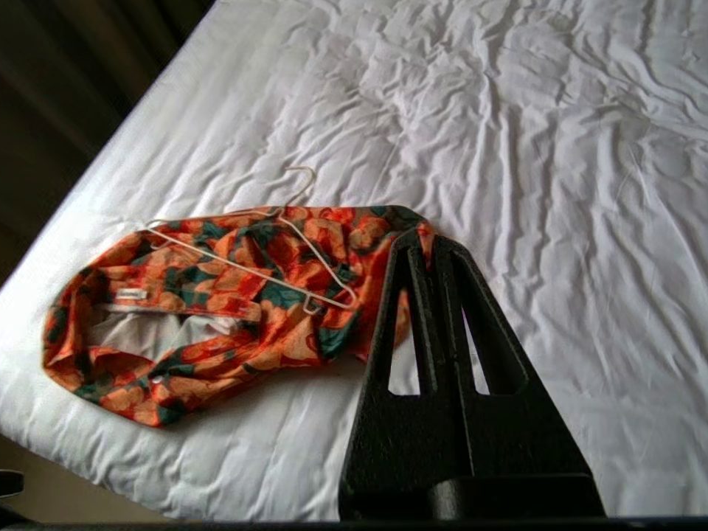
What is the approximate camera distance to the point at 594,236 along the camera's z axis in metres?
0.623

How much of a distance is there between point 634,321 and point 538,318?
0.378 feet

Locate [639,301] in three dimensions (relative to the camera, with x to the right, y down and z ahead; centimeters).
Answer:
(35.9, 4.5, 56.5)

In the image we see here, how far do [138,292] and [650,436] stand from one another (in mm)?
691

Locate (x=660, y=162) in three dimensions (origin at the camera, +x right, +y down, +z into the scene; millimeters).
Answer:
(448, -151, 653)

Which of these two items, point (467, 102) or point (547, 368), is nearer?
point (547, 368)

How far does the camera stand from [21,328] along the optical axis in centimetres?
78.6

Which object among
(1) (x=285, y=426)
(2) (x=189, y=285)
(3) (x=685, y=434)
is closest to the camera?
(3) (x=685, y=434)

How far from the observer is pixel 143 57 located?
5.544ft

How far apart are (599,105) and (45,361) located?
914 millimetres

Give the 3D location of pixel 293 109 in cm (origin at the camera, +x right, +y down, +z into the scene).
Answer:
(-11.2, -28.9, 88.9)

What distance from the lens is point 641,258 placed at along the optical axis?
591 millimetres

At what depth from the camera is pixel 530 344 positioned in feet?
1.897

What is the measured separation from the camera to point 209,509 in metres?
0.595

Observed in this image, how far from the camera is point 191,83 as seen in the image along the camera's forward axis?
3.225 feet

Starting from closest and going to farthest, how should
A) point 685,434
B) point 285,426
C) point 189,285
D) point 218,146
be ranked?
point 685,434 < point 285,426 < point 189,285 < point 218,146

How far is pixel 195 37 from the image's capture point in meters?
1.057

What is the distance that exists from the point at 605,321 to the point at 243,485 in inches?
19.39

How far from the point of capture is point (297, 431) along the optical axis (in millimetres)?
594

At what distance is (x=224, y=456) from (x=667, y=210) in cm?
67.2

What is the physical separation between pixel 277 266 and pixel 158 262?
0.627 ft

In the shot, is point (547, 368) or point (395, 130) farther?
point (395, 130)

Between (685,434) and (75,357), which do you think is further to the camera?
(75,357)
